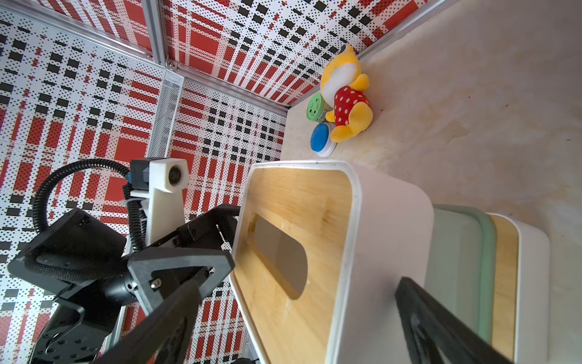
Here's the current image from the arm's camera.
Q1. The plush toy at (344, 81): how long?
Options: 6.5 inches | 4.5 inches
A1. 6.5 inches

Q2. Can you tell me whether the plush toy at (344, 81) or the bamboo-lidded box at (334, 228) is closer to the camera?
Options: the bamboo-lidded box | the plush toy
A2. the bamboo-lidded box

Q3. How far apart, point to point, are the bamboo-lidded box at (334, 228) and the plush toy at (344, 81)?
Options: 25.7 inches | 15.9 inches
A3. 15.9 inches

